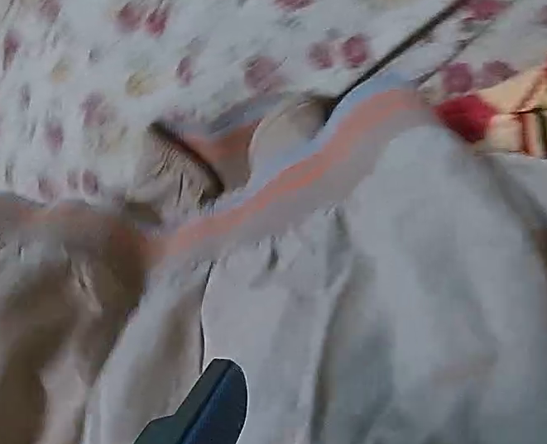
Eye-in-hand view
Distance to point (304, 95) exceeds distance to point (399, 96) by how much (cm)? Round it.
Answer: 9 cm
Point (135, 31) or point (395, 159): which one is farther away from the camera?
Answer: point (135, 31)
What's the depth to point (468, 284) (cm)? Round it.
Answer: 14 cm
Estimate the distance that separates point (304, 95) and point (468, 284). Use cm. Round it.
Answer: 20 cm
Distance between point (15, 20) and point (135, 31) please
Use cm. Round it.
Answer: 16 cm
